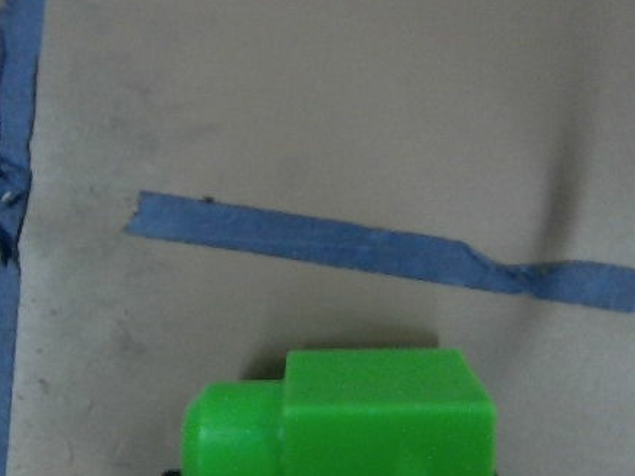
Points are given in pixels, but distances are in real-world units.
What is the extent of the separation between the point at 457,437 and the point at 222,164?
74mm

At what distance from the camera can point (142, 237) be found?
0.491 ft

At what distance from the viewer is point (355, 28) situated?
144 mm

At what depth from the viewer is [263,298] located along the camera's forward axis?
0.501 feet

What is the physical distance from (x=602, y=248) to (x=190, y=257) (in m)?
0.091

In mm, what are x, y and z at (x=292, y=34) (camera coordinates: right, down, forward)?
(-5, -43, 143)

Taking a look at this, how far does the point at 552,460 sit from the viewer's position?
16.1cm

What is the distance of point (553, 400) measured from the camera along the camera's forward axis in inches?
6.24

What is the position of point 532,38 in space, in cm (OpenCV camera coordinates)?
(4.4, -4.1, 14.5)

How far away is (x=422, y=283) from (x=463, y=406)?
39 millimetres

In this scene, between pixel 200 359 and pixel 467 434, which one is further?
pixel 200 359

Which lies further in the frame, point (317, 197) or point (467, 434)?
point (317, 197)

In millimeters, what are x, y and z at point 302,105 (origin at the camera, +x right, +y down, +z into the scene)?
(-3, -28, 146)

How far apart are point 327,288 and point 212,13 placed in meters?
0.064

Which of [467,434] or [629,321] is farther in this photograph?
[629,321]

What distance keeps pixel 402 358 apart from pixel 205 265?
4.8 centimetres

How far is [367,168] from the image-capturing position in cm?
14.9

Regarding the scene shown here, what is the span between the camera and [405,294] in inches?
6.04

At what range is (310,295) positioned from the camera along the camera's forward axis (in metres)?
0.153

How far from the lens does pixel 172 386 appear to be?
156 millimetres

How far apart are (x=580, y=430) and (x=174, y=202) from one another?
0.107m
